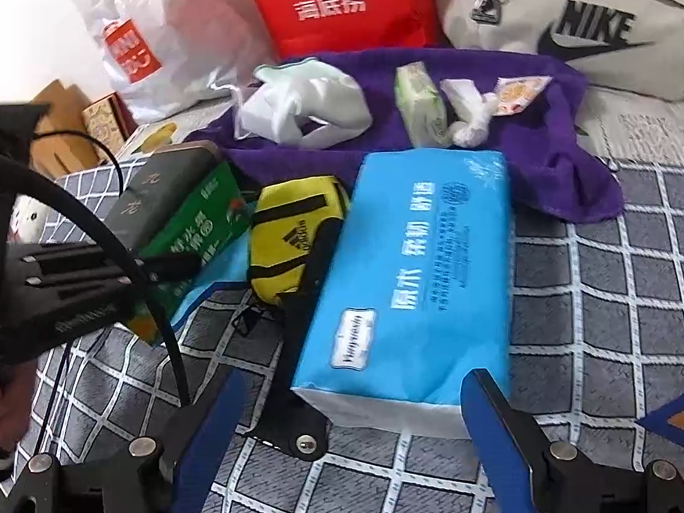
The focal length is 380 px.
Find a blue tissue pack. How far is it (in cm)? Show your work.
Position in the image: (418, 276)
Opposite edges: (322, 290), (511, 296)
Size in pixels = √((511 - 322)² + (296 - 290)²) = 189 px
True size ≈ 8.5 cm
Distance from the camera = focal length × true size / size in pixels = 380 × 8.5 / 189 = 17.1 cm
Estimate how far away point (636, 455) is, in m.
0.13
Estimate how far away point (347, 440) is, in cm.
18.4
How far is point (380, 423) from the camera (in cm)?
16.5
